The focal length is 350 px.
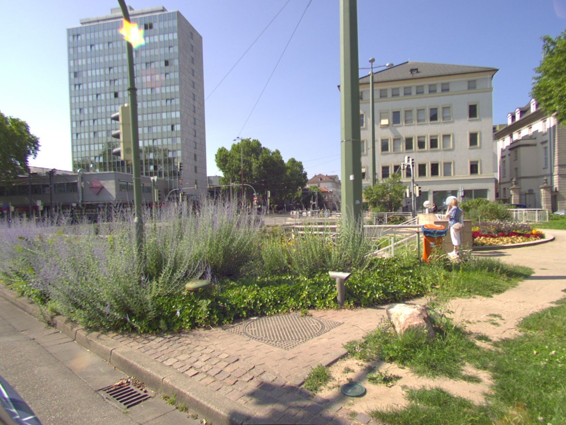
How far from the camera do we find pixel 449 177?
47.8 metres

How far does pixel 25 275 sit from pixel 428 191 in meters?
48.9

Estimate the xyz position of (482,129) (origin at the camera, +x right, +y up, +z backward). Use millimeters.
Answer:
(26453, 10728, -46934)

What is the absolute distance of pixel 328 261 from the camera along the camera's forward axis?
225 inches

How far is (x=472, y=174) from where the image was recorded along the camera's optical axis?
156 ft

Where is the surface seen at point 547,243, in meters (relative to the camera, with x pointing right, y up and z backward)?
(9.06, -1.04, -12.18)

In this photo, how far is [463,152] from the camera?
47.5 metres

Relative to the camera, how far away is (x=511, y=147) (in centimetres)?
5392

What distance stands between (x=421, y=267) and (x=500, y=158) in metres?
67.9

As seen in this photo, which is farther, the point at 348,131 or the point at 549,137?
the point at 549,137

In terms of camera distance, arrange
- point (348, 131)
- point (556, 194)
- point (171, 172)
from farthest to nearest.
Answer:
point (171, 172)
point (556, 194)
point (348, 131)

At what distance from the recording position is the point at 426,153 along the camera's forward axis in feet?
159

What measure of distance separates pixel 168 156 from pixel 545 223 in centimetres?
6997

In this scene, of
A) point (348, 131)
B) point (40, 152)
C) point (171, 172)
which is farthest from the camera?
point (171, 172)

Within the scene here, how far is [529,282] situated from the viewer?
632cm

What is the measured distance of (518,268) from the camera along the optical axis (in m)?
6.96

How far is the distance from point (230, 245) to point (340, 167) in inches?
103

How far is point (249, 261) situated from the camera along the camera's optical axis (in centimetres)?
660

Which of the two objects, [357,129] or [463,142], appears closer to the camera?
[357,129]

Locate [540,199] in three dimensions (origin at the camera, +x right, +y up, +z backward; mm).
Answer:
(36207, 1754, -49902)

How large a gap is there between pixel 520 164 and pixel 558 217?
3115cm

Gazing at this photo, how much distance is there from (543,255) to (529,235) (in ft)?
13.8

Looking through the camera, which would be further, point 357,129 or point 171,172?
point 171,172
